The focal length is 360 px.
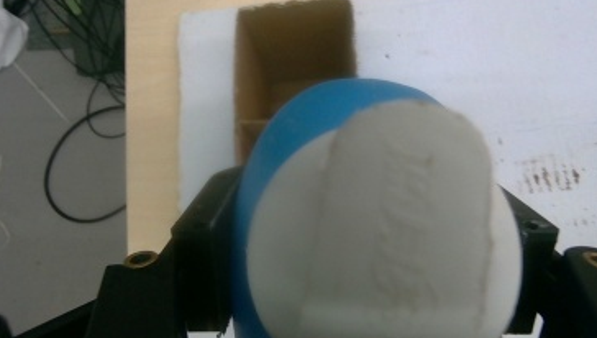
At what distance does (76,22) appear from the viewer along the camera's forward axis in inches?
49.78

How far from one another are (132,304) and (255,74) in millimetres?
330

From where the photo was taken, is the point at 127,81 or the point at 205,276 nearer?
the point at 205,276

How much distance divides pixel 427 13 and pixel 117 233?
3.791ft

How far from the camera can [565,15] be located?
1.426ft

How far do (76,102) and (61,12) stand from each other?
30.8 centimetres

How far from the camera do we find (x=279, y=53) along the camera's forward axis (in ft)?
1.269

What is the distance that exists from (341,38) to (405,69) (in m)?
0.141

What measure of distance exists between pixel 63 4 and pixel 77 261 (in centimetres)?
88.2

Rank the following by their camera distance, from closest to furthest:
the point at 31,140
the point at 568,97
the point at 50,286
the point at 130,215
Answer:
the point at 568,97, the point at 130,215, the point at 50,286, the point at 31,140

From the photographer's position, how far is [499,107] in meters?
0.428

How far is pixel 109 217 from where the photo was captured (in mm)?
1221

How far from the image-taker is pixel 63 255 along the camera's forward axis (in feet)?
4.027

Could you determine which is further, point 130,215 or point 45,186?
point 45,186

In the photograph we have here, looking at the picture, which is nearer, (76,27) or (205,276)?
(205,276)

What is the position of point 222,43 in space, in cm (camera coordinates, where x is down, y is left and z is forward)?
(-17.0, 10.3, 49.3)

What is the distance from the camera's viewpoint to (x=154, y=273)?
0.227 feet

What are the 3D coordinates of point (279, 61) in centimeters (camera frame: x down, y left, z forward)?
(-12.0, 2.1, 40.4)

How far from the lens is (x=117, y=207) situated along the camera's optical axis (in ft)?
4.009

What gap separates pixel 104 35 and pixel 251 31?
1.143m

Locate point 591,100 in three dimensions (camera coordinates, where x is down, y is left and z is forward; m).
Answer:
(-0.082, -0.354, 0.416)

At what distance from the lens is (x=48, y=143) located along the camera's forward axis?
1298 mm

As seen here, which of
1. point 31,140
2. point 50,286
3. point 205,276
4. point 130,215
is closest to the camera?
point 205,276
